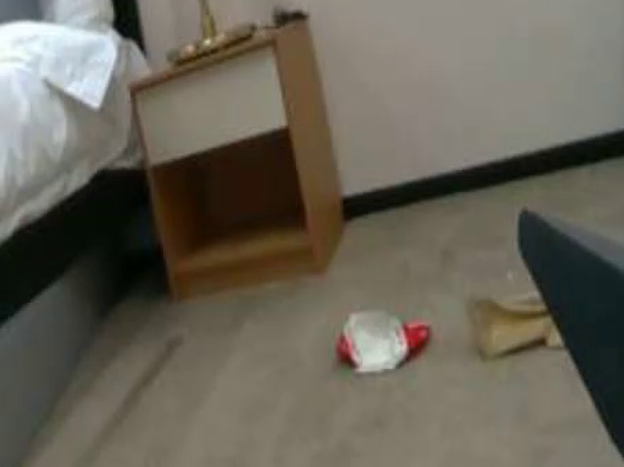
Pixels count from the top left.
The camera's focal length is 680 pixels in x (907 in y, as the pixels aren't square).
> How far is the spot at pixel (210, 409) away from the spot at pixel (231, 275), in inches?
20.1
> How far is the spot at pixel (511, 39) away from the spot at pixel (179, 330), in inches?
37.6
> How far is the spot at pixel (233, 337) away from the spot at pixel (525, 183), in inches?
31.5
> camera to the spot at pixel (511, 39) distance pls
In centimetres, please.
173.0
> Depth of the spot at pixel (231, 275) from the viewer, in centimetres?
169.1
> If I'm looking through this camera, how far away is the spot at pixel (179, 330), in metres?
1.546
